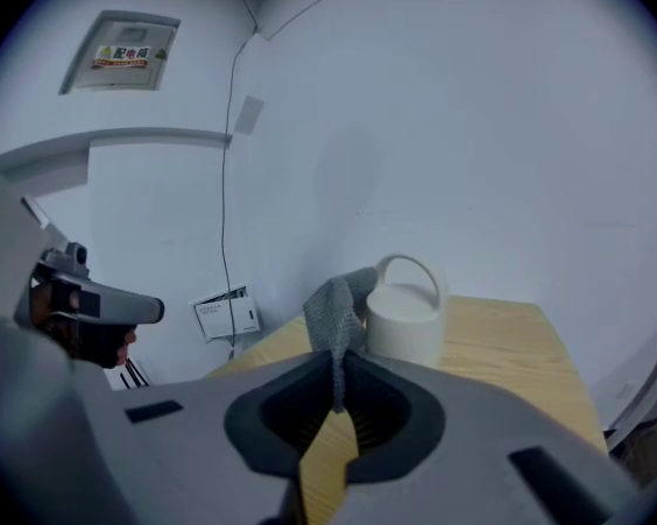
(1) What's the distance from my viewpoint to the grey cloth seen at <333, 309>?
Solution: Approximately 10.9 centimetres
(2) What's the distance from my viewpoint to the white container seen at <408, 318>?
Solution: Approximately 9.3 centimetres
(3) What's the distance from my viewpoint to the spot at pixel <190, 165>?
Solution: Approximately 64.1 centimetres
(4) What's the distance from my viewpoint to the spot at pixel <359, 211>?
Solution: Approximately 54.6 centimetres
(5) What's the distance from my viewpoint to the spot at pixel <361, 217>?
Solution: Approximately 54.6 centimetres
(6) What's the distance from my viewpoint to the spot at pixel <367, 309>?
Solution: Approximately 12.1 centimetres
